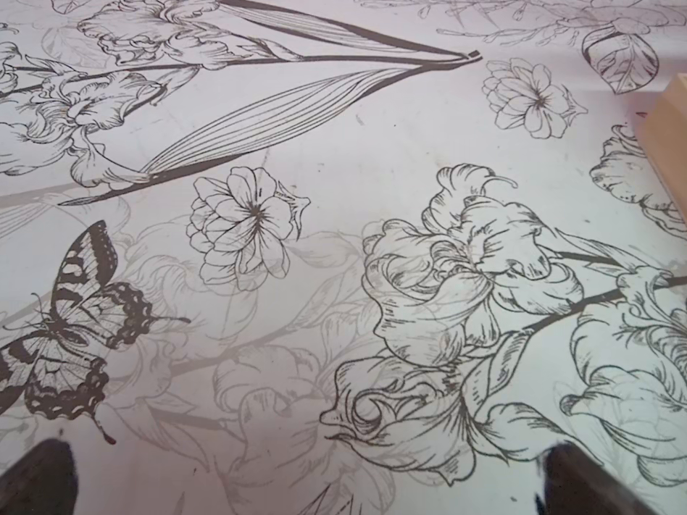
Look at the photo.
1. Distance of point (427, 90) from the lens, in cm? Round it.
27 centimetres
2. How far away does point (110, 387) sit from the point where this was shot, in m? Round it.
0.17 metres
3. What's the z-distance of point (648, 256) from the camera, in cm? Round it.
22 centimetres
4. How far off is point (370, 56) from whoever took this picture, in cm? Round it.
28 centimetres
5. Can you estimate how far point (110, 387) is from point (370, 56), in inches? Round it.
8 inches
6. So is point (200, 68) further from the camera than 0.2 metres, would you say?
yep
